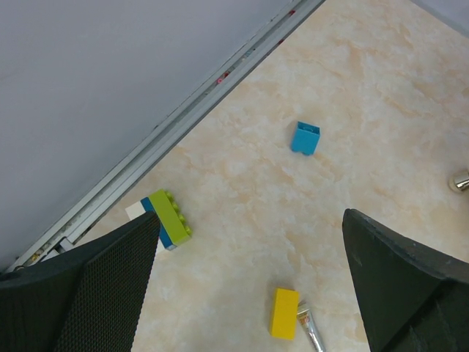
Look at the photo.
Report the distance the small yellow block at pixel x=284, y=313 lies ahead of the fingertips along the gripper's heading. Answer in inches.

Looks like 1.0 in.

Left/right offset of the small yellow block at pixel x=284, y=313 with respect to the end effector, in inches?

Roughly 1.5 in to the right.

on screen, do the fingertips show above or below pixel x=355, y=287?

In the photo, the fingertips are above pixel x=355, y=287.

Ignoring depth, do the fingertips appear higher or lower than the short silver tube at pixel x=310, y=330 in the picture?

In the picture, the fingertips appear higher than the short silver tube at pixel x=310, y=330.

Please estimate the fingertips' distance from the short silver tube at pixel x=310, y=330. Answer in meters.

I estimate 0.270 m.

